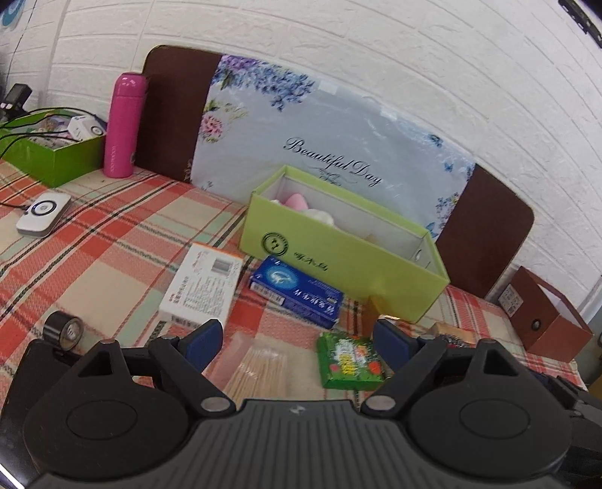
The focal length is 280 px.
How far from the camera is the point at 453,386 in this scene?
0.199 ft

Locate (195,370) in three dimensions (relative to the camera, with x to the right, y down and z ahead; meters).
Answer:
(-0.030, 0.034, 0.074)

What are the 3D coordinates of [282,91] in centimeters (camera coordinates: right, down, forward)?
(-2.3, -26.4, 39.7)

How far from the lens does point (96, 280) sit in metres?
0.24

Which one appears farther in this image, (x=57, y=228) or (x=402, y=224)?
(x=402, y=224)

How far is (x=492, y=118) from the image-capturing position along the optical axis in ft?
1.25

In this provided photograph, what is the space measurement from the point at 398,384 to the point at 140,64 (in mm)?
631

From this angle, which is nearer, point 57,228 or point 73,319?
point 73,319

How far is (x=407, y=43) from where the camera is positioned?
34.5 cm

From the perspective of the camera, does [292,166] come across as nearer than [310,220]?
No

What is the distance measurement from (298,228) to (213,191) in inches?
9.74

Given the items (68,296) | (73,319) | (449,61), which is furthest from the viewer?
(449,61)

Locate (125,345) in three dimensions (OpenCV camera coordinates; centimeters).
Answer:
(-15.4, 8.1, 20.9)

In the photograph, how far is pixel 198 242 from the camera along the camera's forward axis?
0.33 m

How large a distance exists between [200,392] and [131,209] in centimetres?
38.3

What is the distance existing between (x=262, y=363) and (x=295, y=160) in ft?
1.11

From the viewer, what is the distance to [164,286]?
28.0 centimetres

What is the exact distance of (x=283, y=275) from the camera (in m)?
0.34

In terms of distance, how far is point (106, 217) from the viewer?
32.5cm

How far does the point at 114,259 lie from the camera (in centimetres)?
27.7

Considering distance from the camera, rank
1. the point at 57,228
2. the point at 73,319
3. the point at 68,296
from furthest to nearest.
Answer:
the point at 57,228 → the point at 68,296 → the point at 73,319

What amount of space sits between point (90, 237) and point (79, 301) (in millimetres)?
106

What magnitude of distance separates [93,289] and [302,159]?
1.212 ft
